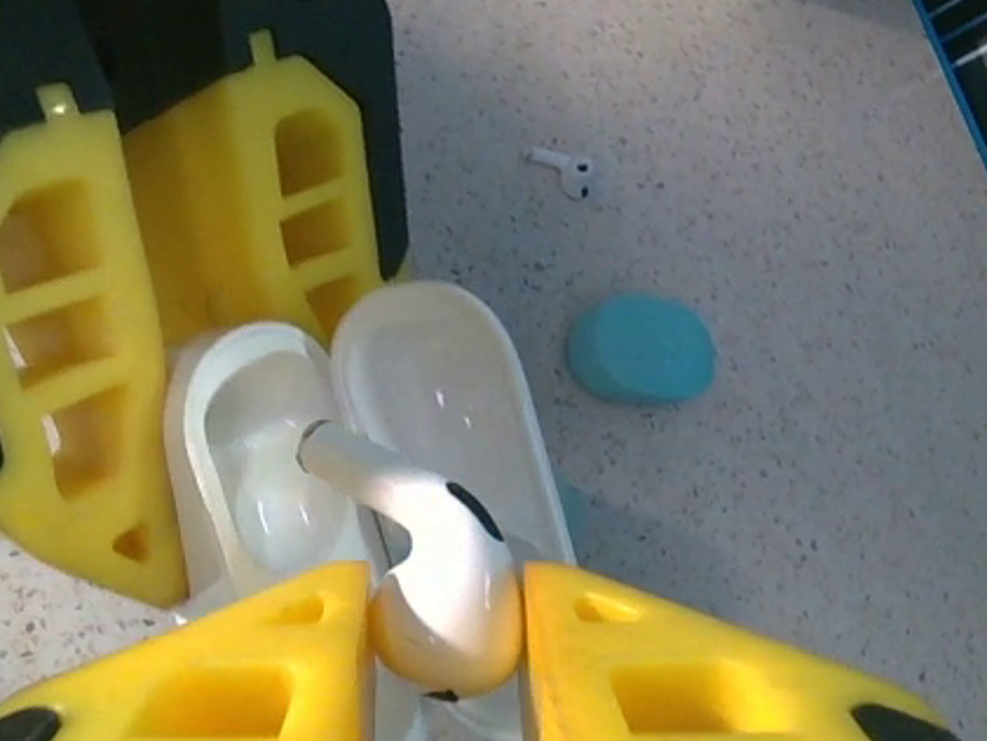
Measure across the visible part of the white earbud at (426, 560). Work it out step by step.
Real size ≈ 2.7 cm
Edges: (379, 444), (480, 692)
Apparent size = √((480 - 379)² + (692 - 444)²) = 268 px
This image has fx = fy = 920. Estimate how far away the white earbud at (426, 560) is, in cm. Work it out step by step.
Depth = focal length · real size / apparent size = 920 · 2.7 / 268 = 9.3 cm
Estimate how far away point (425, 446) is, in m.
0.109
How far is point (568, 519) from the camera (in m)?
0.342
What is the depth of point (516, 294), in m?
0.363
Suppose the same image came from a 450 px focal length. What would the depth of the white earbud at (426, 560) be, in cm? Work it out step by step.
Depth = focal length · real size / apparent size = 450 · 2.7 / 268 = 4.5 cm
